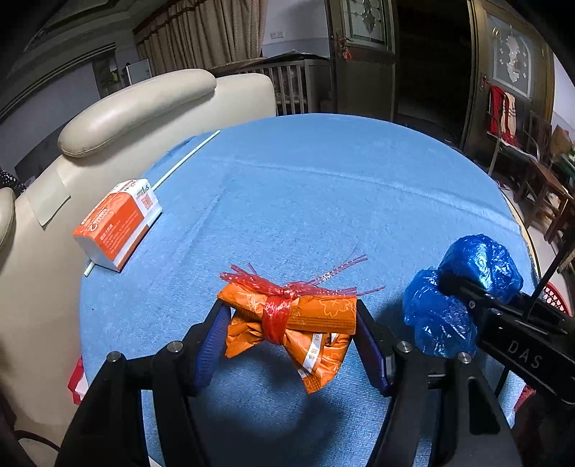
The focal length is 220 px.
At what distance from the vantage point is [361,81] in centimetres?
150.0

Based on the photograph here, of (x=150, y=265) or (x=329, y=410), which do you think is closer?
(x=329, y=410)

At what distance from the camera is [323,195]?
30.8cm

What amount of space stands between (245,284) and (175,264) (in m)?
0.179

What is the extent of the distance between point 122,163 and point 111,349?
49.0 cm

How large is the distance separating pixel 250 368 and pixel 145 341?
0.116m

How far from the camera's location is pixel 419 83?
2317mm

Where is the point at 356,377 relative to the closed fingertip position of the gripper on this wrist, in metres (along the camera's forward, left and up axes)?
(0.016, -0.055, -0.069)

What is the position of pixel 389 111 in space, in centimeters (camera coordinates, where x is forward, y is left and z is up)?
(191.7, -113.3, 148.2)

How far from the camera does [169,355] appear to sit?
0.213ft

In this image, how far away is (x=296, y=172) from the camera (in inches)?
14.31

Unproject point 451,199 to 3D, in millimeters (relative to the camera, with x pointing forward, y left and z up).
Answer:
(284, -271, 77)

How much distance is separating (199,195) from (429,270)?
0.343m

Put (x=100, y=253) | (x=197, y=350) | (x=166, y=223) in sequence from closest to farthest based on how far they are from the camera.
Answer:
(x=197, y=350) < (x=100, y=253) < (x=166, y=223)

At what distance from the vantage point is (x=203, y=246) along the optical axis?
262 mm

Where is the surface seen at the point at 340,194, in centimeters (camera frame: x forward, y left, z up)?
(30.7, -7.7, 7.4)

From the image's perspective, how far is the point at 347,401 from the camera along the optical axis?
0.440 feet

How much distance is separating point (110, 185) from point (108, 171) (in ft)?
0.123

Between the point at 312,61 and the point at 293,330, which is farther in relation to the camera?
the point at 312,61

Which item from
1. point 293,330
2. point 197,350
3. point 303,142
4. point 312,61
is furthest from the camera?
point 312,61

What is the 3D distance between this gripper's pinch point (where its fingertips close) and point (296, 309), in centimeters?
3.5

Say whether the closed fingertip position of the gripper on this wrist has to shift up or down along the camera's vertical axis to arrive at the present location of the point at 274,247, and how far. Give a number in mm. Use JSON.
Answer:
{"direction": "up", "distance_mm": 33}

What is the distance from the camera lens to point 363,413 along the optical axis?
0.409 ft

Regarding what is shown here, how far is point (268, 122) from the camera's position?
61.1 centimetres

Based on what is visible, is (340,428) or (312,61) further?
(312,61)

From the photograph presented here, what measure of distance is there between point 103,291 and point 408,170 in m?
0.535

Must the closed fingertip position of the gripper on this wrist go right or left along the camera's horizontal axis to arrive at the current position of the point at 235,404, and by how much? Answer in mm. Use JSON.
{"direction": "left", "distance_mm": 40}
